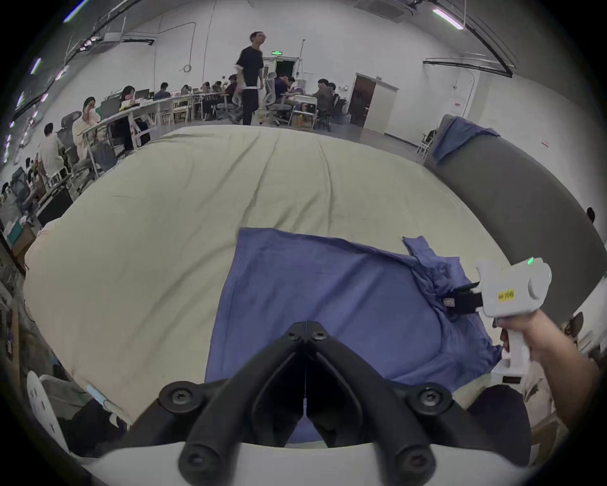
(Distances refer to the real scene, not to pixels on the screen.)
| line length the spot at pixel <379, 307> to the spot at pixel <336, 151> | 806 mm. |
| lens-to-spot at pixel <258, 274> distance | 286 mm. |
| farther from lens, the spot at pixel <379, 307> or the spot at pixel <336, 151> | The spot at pixel <336, 151>. |
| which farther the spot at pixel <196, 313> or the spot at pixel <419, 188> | The spot at pixel <419, 188>. |
